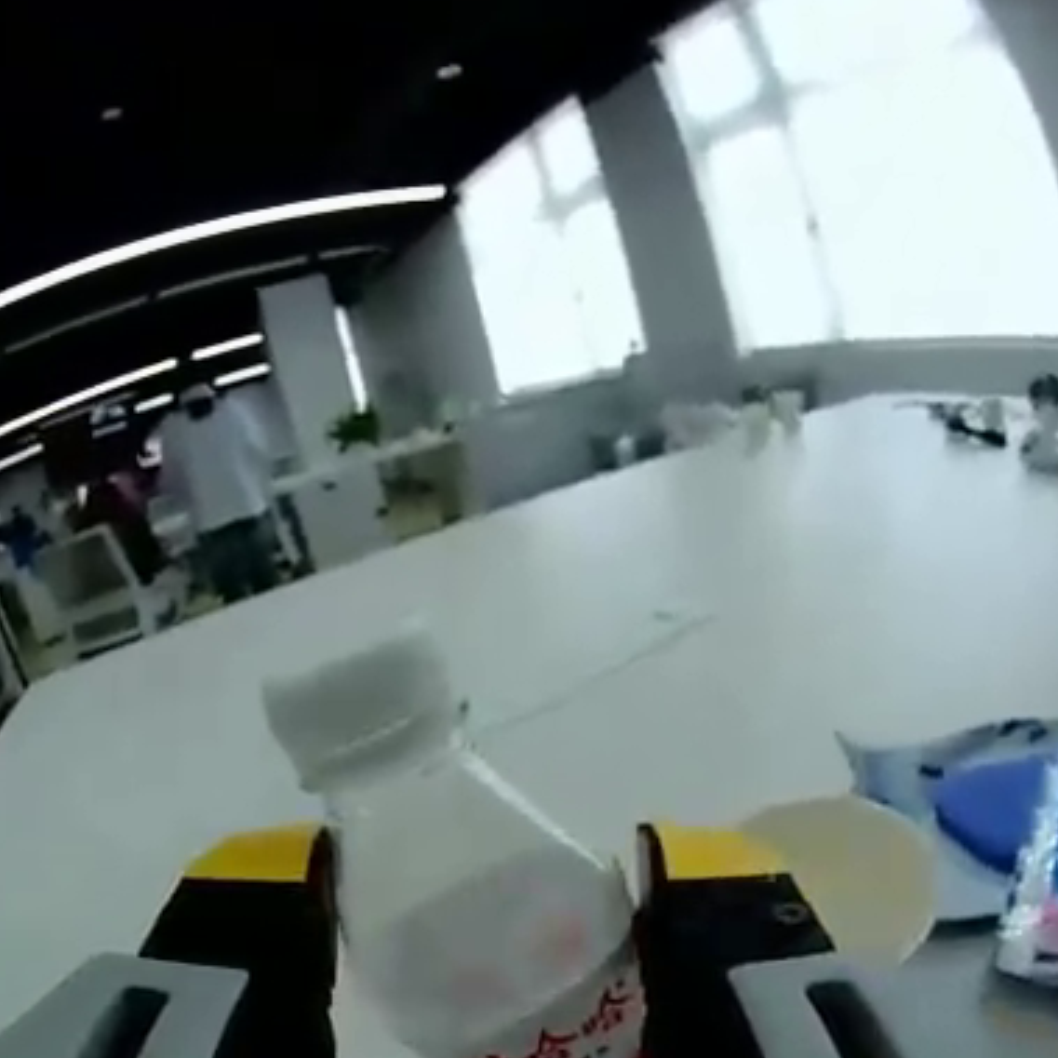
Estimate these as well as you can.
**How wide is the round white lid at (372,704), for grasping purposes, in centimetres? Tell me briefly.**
The real width of the round white lid at (372,704) is roughly 1.8 centimetres.

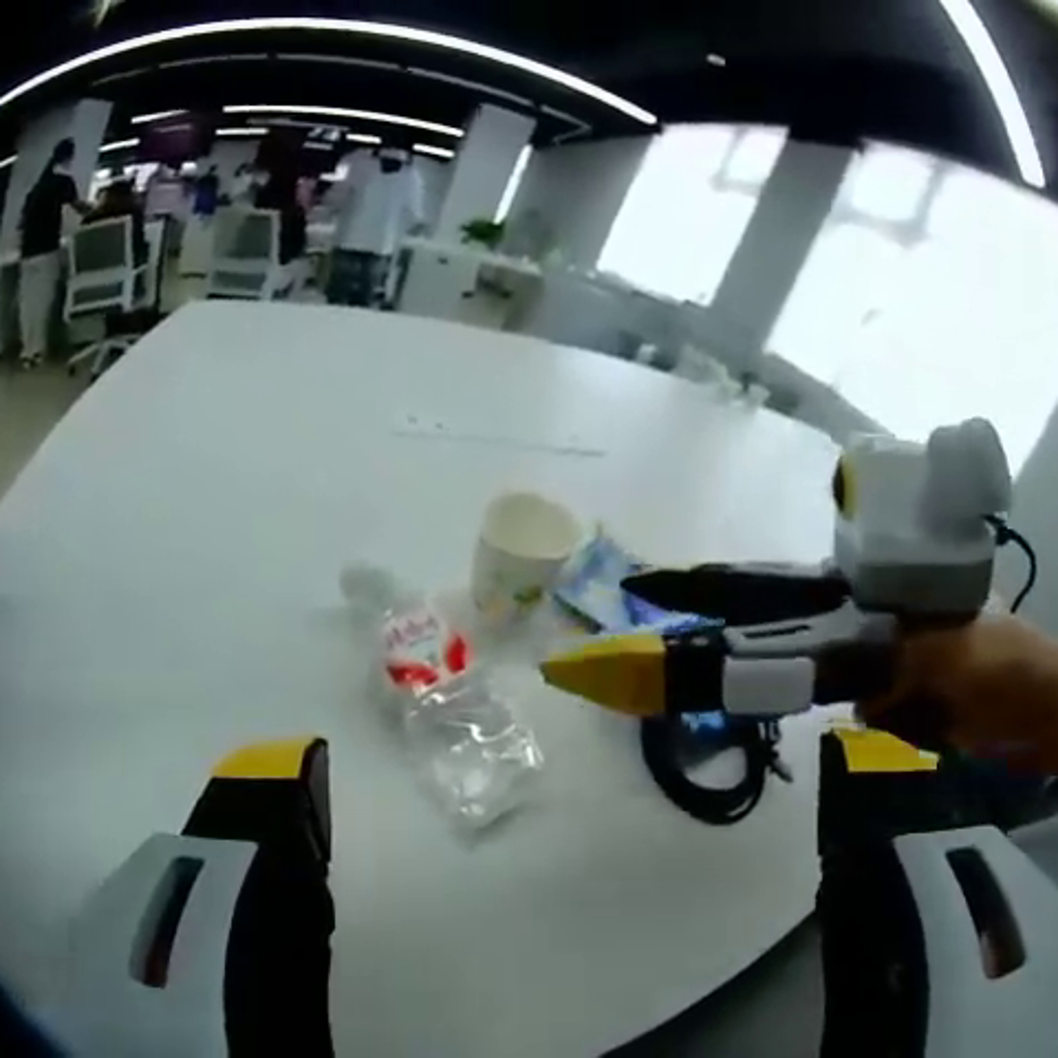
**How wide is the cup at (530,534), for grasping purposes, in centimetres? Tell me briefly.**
The real width of the cup at (530,534) is roughly 5.3 centimetres.

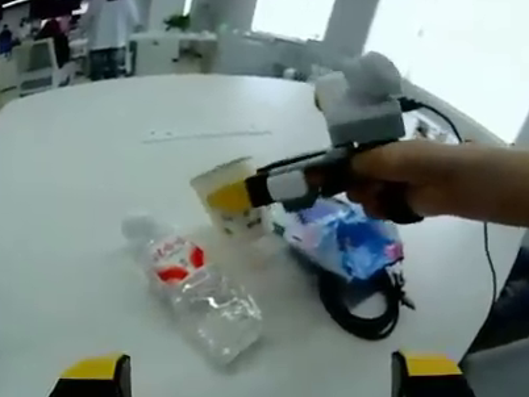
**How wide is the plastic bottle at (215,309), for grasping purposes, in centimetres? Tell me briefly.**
The real width of the plastic bottle at (215,309) is roughly 4.9 centimetres.

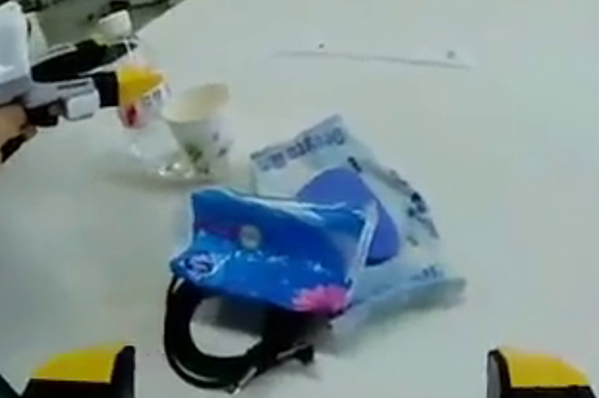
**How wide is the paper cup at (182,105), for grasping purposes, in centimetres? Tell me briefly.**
The real width of the paper cup at (182,105) is roughly 5.2 centimetres.

